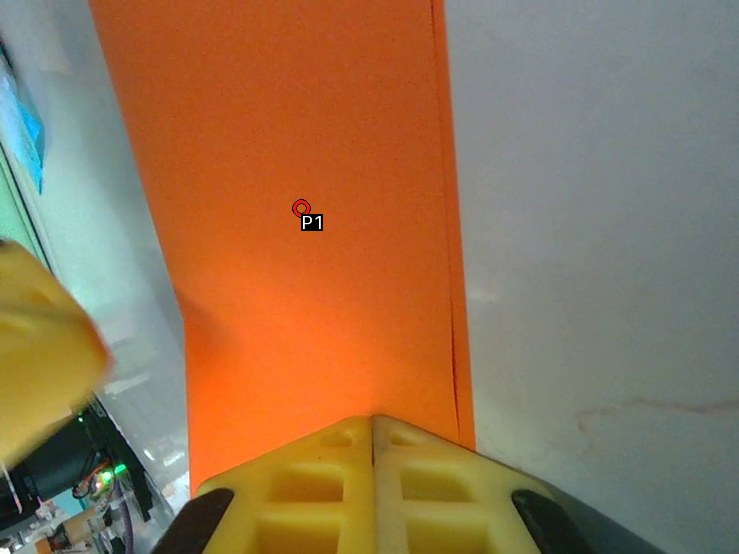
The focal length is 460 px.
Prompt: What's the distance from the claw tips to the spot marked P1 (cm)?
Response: 4.9

